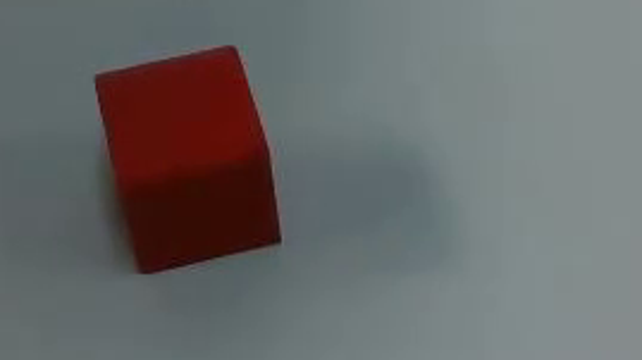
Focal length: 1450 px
- Check whether the cube measures more than 7.2 cm from side to side. Write 1 for yes and 0 for no.
- 0
- Check the length of the cube. I need it in centimeters.
- 6.8 cm
